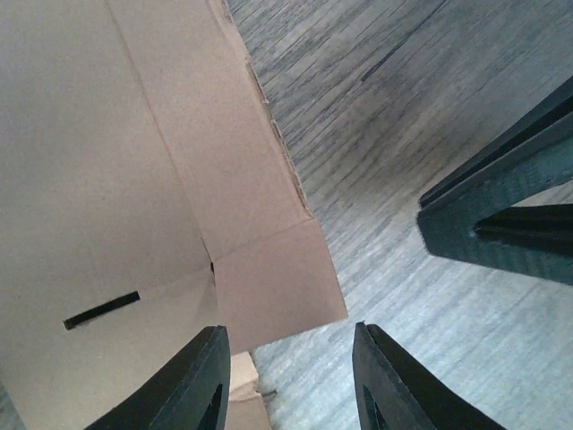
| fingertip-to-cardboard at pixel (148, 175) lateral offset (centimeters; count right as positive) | -6.3 |
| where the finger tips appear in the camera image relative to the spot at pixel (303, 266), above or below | below |
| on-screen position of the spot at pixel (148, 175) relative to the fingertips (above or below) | above |
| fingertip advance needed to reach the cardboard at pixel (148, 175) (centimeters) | 7.5 |
